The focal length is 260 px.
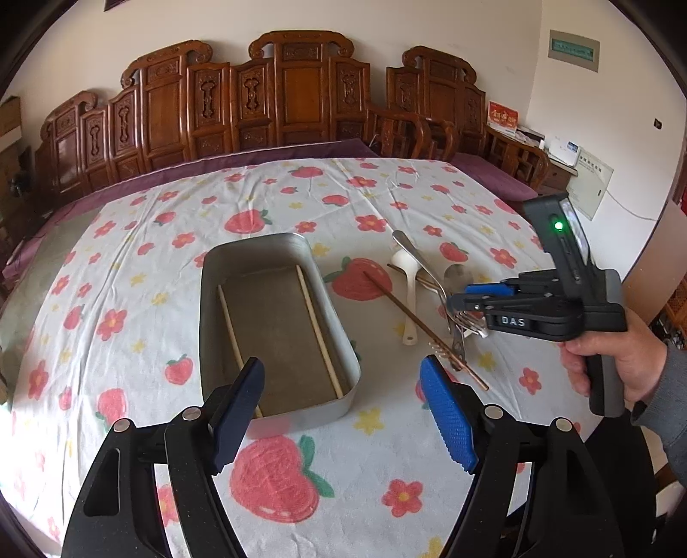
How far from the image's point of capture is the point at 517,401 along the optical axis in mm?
223

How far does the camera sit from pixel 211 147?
103.3 centimetres

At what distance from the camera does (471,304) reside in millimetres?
242

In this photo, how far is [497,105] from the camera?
1.208 meters

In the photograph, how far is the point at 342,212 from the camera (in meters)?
0.455

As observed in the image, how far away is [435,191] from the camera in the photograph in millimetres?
569

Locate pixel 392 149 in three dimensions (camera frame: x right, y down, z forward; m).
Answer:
(0.208, -0.599, 0.978)

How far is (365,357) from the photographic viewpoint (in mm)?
260

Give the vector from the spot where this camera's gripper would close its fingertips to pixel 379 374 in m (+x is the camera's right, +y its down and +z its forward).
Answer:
(0.036, 0.045, 0.117)

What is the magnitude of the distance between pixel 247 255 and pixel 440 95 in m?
1.542

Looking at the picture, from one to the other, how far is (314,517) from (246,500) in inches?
2.22

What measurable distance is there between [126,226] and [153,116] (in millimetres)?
960

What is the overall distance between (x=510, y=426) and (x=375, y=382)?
184 mm

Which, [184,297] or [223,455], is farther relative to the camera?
[184,297]

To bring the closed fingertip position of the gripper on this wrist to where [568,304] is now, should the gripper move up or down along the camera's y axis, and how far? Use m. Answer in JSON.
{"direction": "up", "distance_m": 0.026}

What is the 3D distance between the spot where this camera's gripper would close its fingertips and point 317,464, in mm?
121

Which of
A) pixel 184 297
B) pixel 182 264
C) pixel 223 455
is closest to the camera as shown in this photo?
pixel 223 455

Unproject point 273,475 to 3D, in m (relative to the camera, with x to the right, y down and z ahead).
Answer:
(-0.056, 0.150, 0.172)

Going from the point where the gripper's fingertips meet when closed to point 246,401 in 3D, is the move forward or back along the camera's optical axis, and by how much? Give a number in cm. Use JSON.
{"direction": "back", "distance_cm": 3.8}

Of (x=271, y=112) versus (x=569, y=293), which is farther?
(x=271, y=112)

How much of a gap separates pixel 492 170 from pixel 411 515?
4.728 ft

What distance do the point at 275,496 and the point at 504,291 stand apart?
0.934 feet

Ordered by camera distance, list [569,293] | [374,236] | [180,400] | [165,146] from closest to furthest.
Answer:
[569,293], [180,400], [374,236], [165,146]

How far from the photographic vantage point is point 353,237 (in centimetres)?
40.2

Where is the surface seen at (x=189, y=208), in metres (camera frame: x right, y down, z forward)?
(-0.312, -0.171, 0.454)

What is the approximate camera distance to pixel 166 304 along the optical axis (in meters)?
0.284

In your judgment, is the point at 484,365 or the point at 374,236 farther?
the point at 374,236
